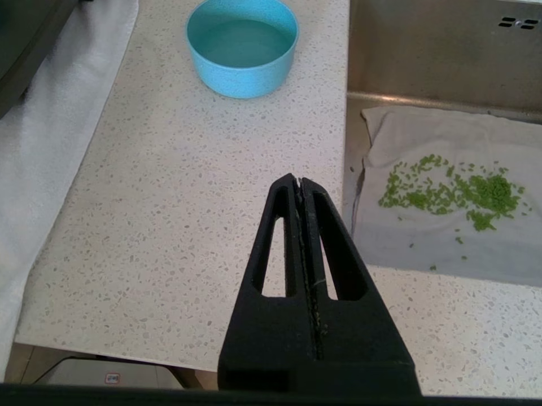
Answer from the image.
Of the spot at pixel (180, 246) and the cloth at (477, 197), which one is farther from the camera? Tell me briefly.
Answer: Probably the cloth at (477, 197).
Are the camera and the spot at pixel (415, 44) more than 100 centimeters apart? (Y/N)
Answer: N
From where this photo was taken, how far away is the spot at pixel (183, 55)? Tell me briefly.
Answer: Looks like 39.9 centimeters.
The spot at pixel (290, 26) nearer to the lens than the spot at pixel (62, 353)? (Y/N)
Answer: N
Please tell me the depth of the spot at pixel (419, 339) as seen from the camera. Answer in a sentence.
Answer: It's 28.2 centimeters away.
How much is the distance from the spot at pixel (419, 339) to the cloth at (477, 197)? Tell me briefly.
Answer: Estimated: 33.9 centimeters.
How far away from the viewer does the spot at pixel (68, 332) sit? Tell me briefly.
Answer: Estimated at 27.4 centimeters.
